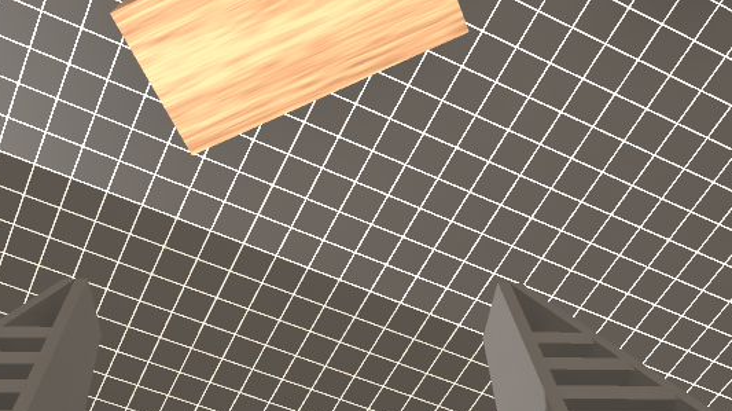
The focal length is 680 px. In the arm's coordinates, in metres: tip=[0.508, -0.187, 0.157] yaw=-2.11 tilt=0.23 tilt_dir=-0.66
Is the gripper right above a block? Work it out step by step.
Block: at (294, 10)
Going straight down, the gripper lands at: (284, 108)
Offset right in the picture: about 0.001 m
Offset up in the picture: about 0.032 m
Picture right, in the arm's axes = (cos(yaw), sin(yaw)) = (cos(-2.11), sin(-2.11)) = (-0.513, -0.858)
Picture up, in the arm's axes = (-sin(yaw), cos(yaw)) = (0.858, -0.513)
Move = offset right * picture right + offset up * picture up = 0.001 * (-0.513, -0.858) + 0.032 * (0.858, -0.513) = (0.027, -0.017) m
Goal = tip + move = (0.508, -0.187) + (0.027, -0.017) = (0.535, -0.204) m
Distance to move = sqrt(0.027^2 + (-0.017)^2) = 0.032 m
Lined up (within 0.02 m)? 0.032 >= 0.02, so no
